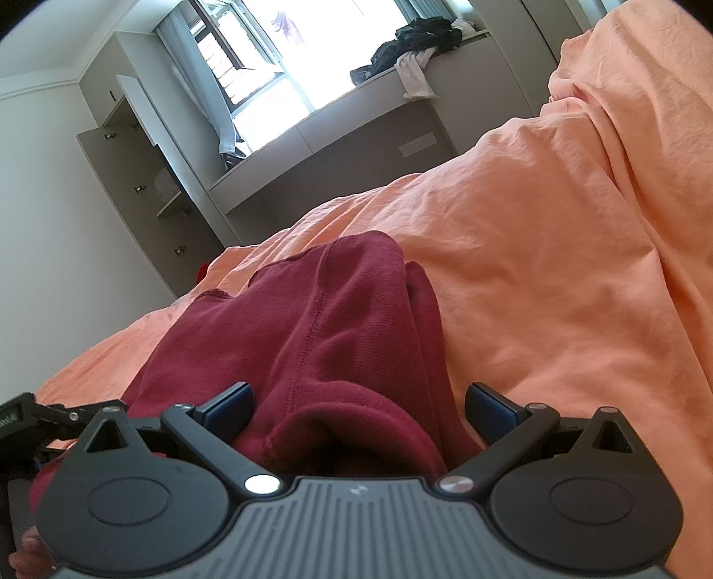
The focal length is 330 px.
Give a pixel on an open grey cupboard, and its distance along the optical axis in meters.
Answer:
[147, 178], 1.893 meters

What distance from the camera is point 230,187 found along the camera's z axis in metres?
1.75

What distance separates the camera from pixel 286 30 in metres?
1.86

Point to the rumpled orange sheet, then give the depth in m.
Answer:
(557, 250), 0.180 m

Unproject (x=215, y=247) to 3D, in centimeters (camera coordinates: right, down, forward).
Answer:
(-112.4, -47.7, 236.3)

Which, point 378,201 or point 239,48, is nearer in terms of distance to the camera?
point 378,201

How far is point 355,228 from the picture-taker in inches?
16.86

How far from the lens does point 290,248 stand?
0.52 meters

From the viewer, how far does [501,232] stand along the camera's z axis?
0.21 m

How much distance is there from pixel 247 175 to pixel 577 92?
1773 millimetres

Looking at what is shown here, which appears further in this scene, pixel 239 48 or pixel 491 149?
pixel 239 48

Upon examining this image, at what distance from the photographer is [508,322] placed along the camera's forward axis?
0.571 feet

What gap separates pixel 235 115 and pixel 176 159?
78.3 cm

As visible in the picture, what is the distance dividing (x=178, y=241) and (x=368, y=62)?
187.8cm

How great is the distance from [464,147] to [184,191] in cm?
150.5

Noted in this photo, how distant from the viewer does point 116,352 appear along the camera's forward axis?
0.74 meters

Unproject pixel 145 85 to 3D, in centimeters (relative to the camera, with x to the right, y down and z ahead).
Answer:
(-138.6, -144.0, 140.5)

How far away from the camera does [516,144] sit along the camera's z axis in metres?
0.24

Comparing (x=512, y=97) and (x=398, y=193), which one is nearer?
(x=398, y=193)
